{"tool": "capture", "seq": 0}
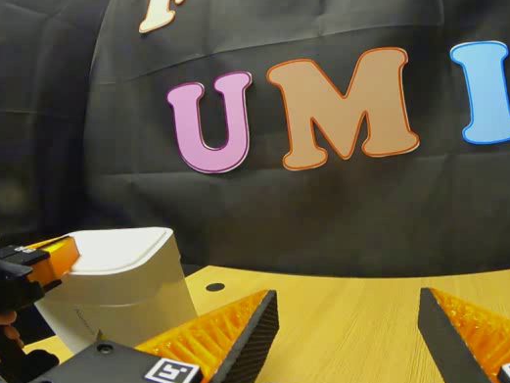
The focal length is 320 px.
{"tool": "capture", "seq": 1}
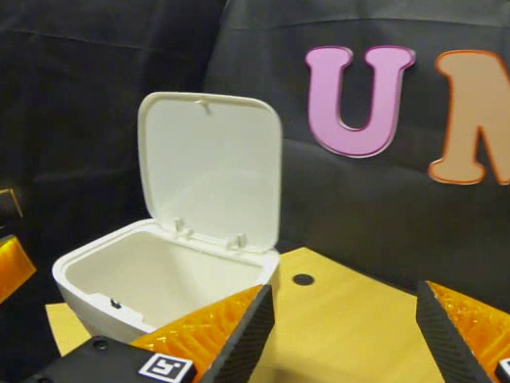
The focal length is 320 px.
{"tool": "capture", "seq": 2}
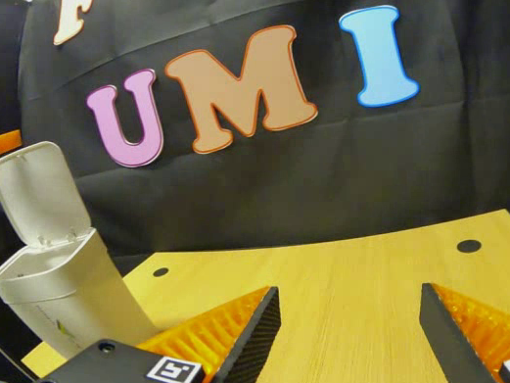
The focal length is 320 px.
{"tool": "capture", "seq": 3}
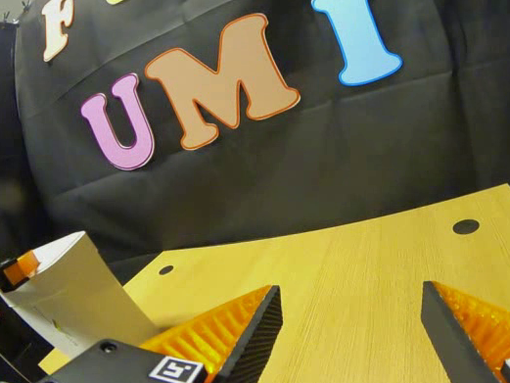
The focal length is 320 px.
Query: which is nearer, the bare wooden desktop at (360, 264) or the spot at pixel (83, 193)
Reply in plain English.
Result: Looking at the bare wooden desktop at (360, 264) and the spot at pixel (83, 193), what sits nearer the lens is the bare wooden desktop at (360, 264).
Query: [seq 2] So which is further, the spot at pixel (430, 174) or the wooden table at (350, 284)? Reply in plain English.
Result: Of the spot at pixel (430, 174) and the wooden table at (350, 284), the more distant from the viewpoint is the spot at pixel (430, 174).
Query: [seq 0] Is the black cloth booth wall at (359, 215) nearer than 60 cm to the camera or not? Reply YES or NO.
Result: NO
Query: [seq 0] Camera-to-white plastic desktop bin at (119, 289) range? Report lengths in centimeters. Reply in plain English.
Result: From where the picture was taken, the white plastic desktop bin at (119, 289) is about 31.4 cm away.
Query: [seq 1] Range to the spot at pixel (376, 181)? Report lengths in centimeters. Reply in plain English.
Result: The spot at pixel (376, 181) sits 75.4 cm from the camera.
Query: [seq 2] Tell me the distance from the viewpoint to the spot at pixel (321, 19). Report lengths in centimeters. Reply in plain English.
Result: Along the camera's viewing axis, the spot at pixel (321, 19) is 75.8 cm out.
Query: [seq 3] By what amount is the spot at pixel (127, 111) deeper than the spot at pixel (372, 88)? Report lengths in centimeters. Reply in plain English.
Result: The distance from the camera to the spot at pixel (127, 111) minus the distance to the spot at pixel (372, 88) comes out to 23.7 cm.
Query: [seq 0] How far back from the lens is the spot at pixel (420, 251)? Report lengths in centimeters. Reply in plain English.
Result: The distance between the lens and the spot at pixel (420, 251) is 76.8 cm.
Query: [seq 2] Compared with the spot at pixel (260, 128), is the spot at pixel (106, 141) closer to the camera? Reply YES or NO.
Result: NO
